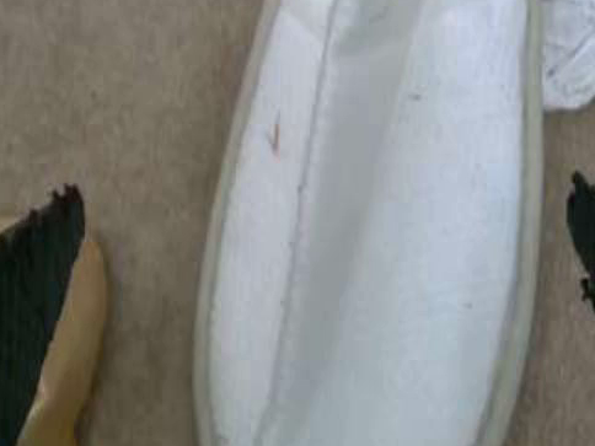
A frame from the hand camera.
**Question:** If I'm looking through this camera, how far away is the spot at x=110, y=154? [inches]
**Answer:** I'd say 9.2 inches.

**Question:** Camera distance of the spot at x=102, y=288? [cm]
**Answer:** Close to 21.4 centimeters.

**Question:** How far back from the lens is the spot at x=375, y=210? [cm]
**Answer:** Looks like 18.2 centimeters.

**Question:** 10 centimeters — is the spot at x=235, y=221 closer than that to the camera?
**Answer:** nope

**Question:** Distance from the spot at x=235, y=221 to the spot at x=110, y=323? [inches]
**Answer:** Best guess: 2.4 inches.

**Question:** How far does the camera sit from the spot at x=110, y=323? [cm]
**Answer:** It's 22.0 centimeters away.

